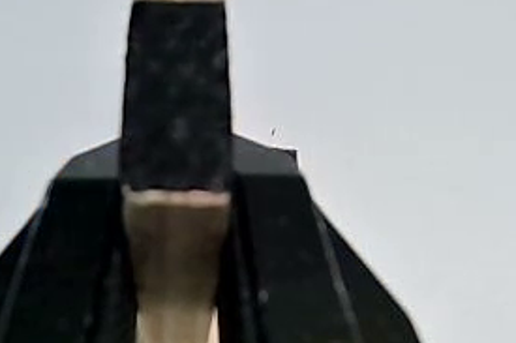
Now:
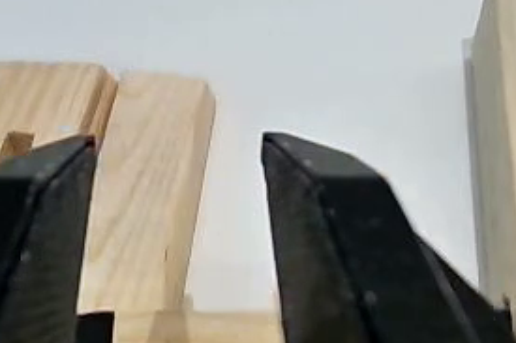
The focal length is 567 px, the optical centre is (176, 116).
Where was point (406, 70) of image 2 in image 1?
[46, 61]
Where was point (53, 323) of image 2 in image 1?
on the gripper
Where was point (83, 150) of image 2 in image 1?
on the gripper
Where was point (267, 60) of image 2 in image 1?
out of view
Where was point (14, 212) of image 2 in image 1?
on the gripper
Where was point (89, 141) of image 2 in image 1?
on the gripper
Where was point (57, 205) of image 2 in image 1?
on the gripper
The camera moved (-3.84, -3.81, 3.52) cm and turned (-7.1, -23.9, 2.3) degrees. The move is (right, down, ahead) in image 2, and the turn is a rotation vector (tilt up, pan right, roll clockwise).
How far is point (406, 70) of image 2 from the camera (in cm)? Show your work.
Match in image 1: (46, 61)
Lens distortion: small
Corrected for the turn = (46, 61) rotated by (7.1, 23.9, -2.3) degrees = (283, -11)
Parallax in x = 283 - 406 = -123 px
Pixels from centre = 283 - 176 = 107 px
Depth = (focal length * move right - pixels from centre * move ahead) / parallax = (567 * (-3.84) - 107 * 3.52) / (-123) = (-2177.28 - 376.64) / (-123) = -2553.92 / (-123) = 20.8 cm
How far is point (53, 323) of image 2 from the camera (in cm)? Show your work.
Match in image 1: it moves with the camera, so can't triangulate
Estimated depth ≈ 7.6 cm
